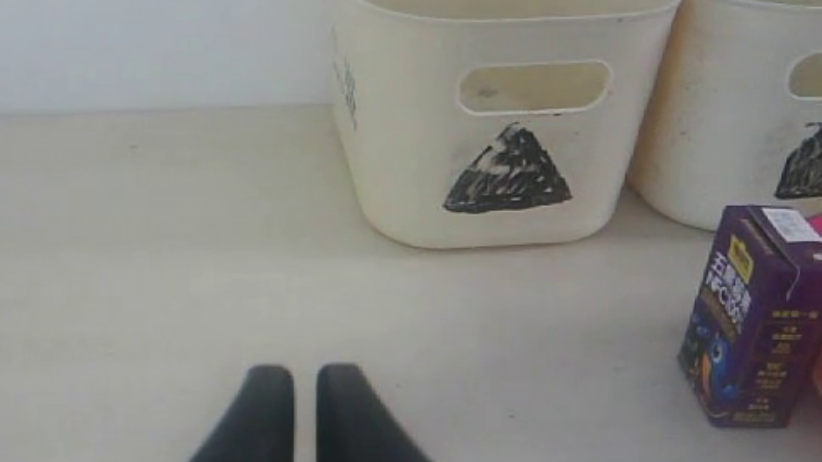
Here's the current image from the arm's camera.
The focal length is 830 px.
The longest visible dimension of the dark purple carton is 9.9cm.
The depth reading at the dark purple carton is 32.8cm.
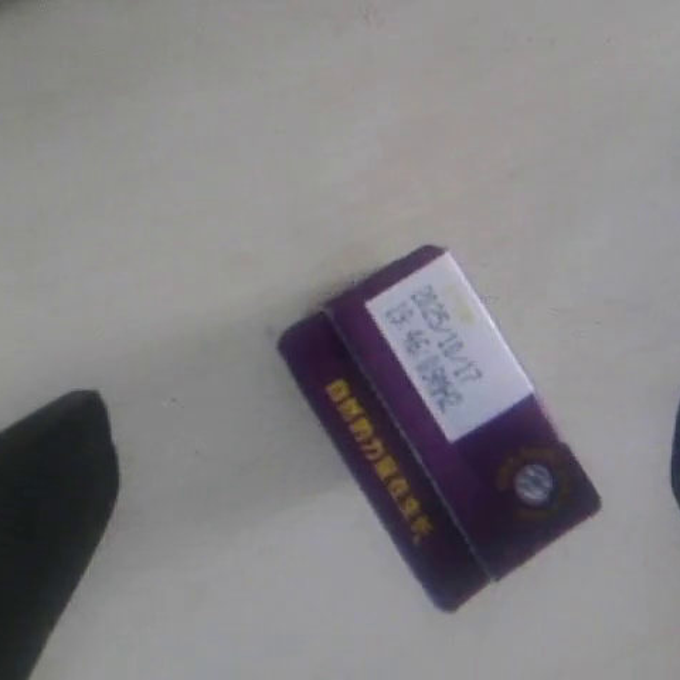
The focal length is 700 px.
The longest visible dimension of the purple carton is 4.9cm.
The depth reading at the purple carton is 10.6cm.
